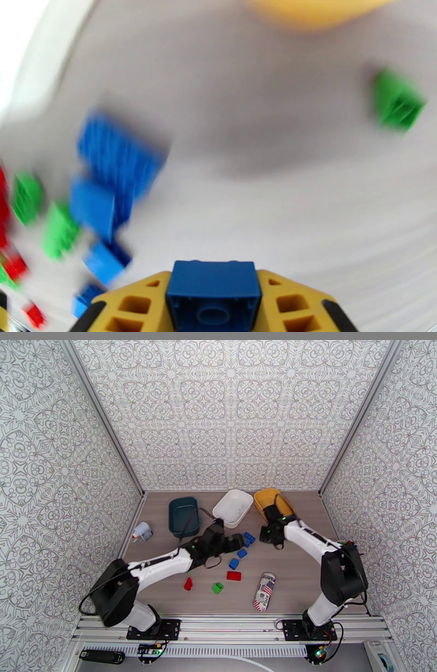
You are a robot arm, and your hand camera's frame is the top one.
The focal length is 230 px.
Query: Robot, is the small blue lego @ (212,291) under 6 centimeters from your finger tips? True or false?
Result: true
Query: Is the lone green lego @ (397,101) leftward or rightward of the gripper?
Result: right
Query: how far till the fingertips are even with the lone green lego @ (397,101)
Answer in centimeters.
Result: 5.8
